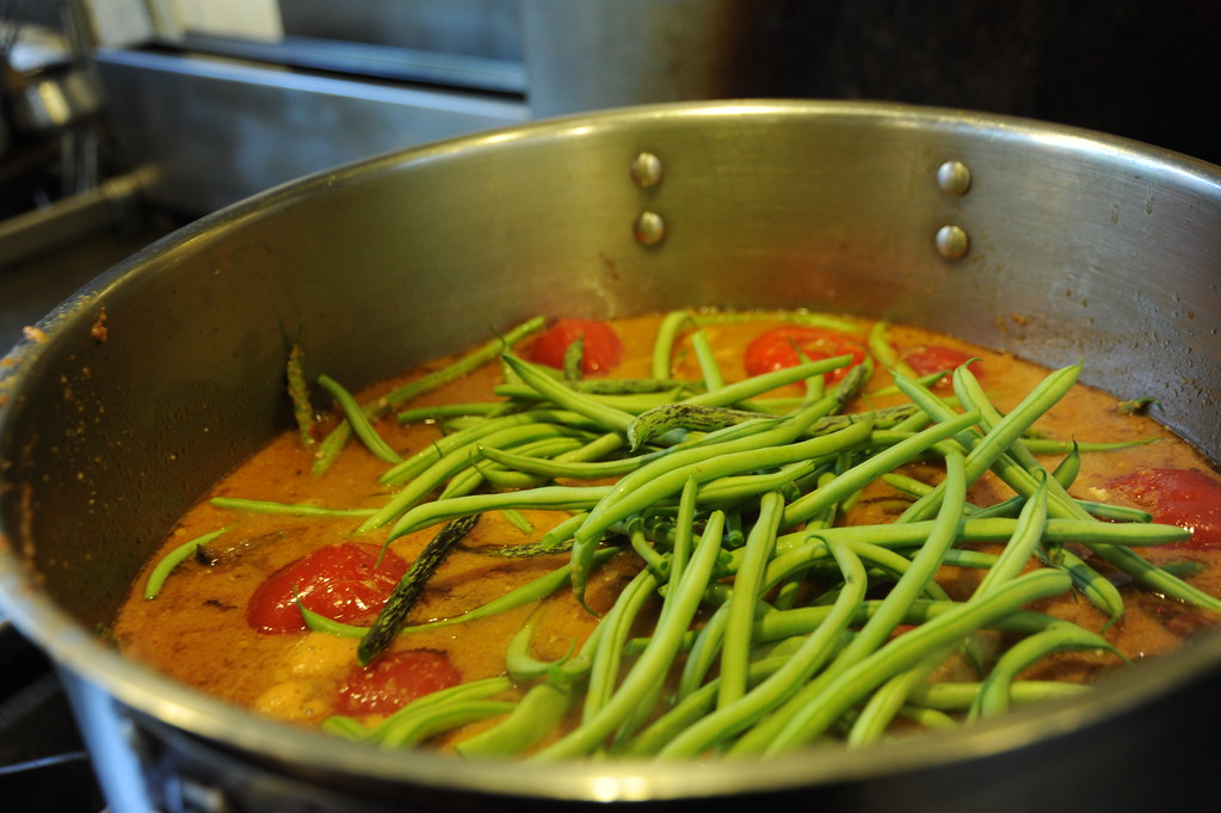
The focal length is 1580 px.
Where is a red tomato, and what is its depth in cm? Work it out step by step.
Location: (326, 587)
Edge pixels: (246, 611), (406, 562)
Apparent size = sqrt((406 - 246)^2 + (611 - 562)^2) = 167 px
True size ≈ 5.6 cm
Distance = focal length * true size / apparent size = 1580 * 5.6 / 167 = 53.0 cm
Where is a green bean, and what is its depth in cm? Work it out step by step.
Location: (472, 614)
Edge pixels: (313, 629), (618, 550)
Apparent size = sqrt((618 - 313)^2 + (629 - 550)^2) = 315 px
True size ≈ 10.3 cm
Distance = focal length * true size / apparent size = 1580 * 10.3 / 315 = 51.7 cm
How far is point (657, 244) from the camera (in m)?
0.697
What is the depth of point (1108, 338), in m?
0.631
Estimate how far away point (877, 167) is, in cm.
66.5
